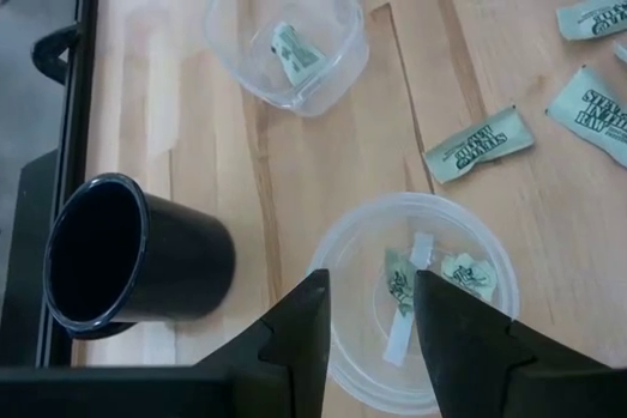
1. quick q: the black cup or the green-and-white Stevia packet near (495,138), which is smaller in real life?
The green-and-white Stevia packet.
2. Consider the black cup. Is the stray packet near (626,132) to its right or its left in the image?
Right.
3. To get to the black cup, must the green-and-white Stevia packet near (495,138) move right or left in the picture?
Left.
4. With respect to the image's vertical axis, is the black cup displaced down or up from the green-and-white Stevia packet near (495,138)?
Down.
